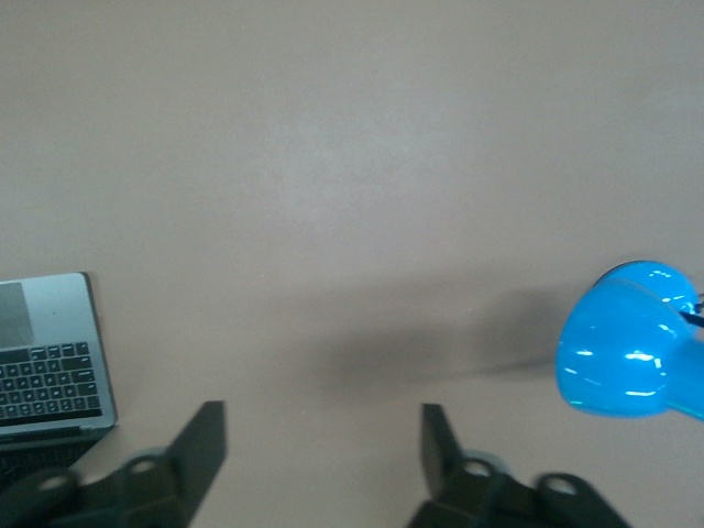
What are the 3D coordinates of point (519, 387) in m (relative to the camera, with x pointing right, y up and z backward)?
(0.216, -0.160, -0.556)

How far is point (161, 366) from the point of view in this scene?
56.2 cm

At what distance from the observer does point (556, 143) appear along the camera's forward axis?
51.5 centimetres

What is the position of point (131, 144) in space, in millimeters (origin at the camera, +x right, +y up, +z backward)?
(-279, 151, -527)

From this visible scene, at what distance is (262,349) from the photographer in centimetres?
55.6

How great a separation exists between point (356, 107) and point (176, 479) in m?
0.475

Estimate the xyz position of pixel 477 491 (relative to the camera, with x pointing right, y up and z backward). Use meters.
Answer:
(0.029, -0.054, -0.101)

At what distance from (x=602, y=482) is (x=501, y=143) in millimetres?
471

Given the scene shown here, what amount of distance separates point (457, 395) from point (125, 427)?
1.473 ft

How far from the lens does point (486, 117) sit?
20.21 inches

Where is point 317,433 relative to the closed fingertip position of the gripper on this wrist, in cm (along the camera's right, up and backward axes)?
(-3.9, -16.6, -40.6)

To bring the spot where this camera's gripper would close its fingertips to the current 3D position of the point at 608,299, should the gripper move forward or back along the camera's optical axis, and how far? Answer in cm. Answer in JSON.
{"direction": "forward", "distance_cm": 17.1}

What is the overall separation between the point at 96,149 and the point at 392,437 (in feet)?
1.744

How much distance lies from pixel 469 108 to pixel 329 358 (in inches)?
14.08

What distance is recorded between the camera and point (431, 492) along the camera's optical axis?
135mm

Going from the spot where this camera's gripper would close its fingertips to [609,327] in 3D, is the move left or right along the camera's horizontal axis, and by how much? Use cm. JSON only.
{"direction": "right", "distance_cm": 20.5}

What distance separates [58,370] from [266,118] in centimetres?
42.9

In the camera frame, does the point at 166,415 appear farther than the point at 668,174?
Yes

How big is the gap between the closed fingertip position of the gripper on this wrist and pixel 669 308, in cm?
30.7

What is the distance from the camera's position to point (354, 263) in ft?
1.770

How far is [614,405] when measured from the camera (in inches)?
12.54

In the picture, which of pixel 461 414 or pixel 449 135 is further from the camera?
pixel 461 414

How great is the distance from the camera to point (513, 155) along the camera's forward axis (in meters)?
0.518

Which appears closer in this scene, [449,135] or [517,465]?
[449,135]

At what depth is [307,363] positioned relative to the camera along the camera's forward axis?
0.558m
